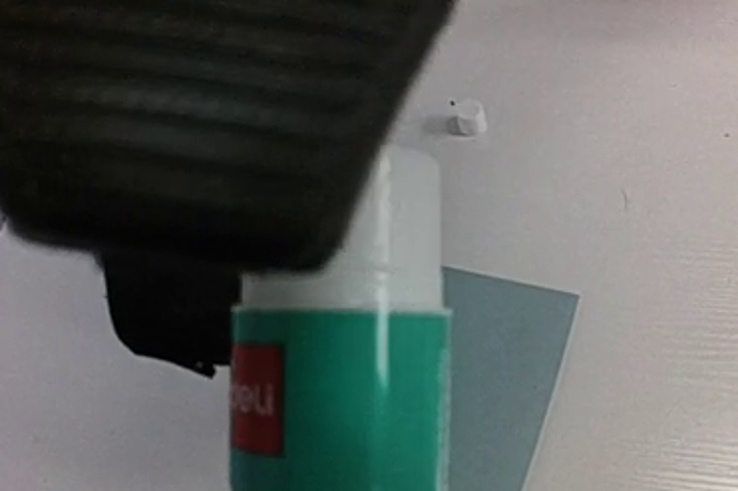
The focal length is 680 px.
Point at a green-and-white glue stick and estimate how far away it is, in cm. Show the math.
Position in the image: (341, 358)
Edges: (233, 444), (446, 444)
Span in pixels = 446 - 233 = 213 px
True span ~ 1.7 cm
Depth = focal length * true span / span in pixels = 680 * 1.7 / 213 = 5.4 cm
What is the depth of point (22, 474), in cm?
47.5
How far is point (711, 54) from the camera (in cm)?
45.8
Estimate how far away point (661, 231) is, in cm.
41.0
